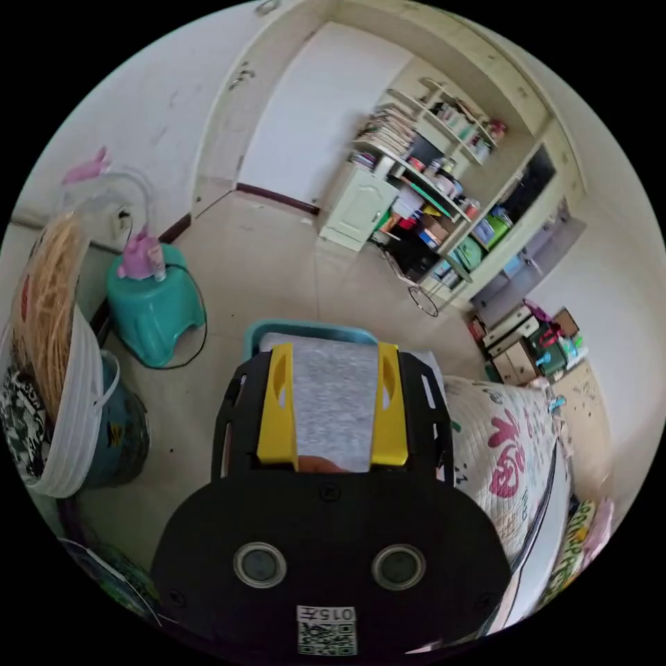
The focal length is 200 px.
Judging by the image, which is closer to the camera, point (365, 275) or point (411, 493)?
point (411, 493)

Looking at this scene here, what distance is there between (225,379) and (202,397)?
0.333 feet

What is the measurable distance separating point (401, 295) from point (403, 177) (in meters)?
1.067

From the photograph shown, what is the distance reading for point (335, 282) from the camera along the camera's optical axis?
1259mm

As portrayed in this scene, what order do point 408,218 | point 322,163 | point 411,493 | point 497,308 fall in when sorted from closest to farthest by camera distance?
1. point 411,493
2. point 322,163
3. point 408,218
4. point 497,308

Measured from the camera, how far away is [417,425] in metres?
0.070

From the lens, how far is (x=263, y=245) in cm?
112.9

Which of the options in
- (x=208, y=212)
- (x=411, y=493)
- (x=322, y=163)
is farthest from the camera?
(x=322, y=163)

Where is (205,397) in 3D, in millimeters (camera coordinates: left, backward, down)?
(416, -524, 187)

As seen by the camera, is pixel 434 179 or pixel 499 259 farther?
pixel 499 259

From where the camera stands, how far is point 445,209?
1562mm

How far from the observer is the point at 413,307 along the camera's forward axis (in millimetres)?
1638

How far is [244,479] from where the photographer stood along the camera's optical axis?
47mm

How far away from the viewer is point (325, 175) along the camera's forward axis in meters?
1.531

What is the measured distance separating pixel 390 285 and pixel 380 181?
0.901 m

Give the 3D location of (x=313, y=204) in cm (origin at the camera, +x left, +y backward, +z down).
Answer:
(23.6, -177.1, -142.5)

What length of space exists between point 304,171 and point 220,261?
1.409 metres

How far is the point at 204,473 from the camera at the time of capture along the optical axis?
15.56 inches

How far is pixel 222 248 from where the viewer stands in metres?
0.939

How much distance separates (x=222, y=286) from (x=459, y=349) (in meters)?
2.009

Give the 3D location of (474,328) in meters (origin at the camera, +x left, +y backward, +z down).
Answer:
(-1.886, -2.242, -0.143)

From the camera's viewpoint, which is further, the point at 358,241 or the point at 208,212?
the point at 358,241

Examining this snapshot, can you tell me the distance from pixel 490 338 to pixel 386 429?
2.712 meters
